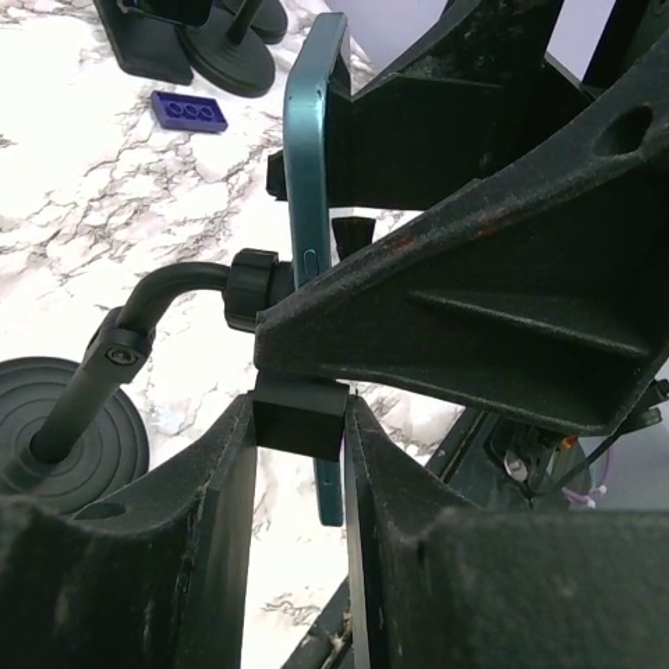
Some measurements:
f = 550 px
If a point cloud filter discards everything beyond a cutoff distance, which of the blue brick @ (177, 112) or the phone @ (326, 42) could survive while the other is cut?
The phone

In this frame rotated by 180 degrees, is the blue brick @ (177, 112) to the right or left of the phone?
Right

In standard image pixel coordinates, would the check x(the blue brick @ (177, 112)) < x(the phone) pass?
Yes

